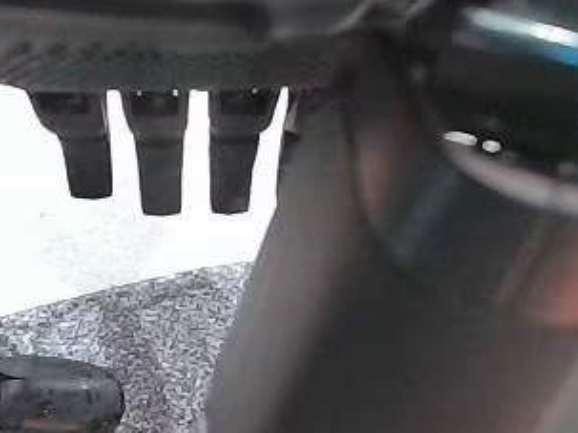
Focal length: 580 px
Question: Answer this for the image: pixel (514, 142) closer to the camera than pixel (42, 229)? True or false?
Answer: True

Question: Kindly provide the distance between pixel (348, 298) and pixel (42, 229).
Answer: 19.8 inches

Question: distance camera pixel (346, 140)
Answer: 2.6 inches

